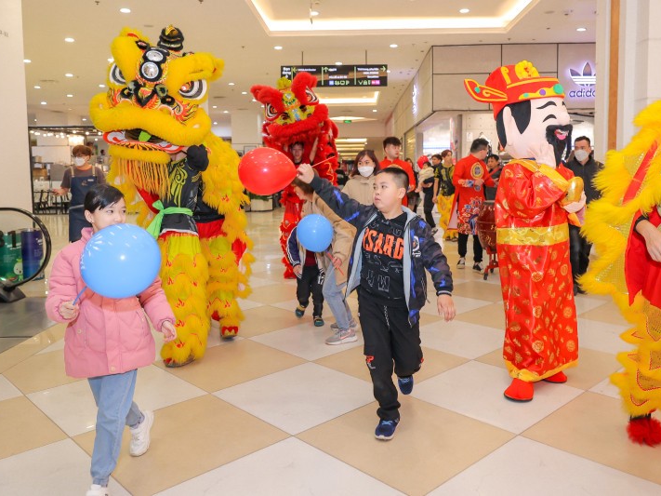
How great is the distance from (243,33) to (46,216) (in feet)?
31.9

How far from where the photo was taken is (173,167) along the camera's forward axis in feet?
11.0

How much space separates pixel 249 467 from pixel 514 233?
1735 mm

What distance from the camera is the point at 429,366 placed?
11.1 feet

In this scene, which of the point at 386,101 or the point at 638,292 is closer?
the point at 638,292

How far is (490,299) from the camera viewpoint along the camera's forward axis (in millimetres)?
5229

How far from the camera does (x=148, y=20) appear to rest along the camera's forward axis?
9.69 m

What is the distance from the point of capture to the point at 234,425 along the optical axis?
2568mm

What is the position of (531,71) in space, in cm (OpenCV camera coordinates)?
(109, -96, 300)

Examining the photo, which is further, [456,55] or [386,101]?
[386,101]

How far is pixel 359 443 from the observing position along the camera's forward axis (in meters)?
2.41

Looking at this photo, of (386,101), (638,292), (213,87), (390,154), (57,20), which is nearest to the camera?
(638,292)

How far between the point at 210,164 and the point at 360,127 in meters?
25.1

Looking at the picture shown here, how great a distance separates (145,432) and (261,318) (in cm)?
227

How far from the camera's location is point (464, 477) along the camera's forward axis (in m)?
2.13

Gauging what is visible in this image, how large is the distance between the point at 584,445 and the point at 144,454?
189cm

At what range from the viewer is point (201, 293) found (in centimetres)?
339

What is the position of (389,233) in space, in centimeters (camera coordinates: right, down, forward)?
(26, -7, 246)

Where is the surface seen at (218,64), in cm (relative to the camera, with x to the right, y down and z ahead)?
(-73, -119, 353)

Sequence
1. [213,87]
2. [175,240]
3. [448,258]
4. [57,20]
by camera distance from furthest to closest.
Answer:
[213,87], [57,20], [448,258], [175,240]

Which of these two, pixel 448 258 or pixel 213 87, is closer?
pixel 448 258

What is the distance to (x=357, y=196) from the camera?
150 inches

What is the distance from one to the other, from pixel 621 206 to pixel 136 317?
1.98 meters
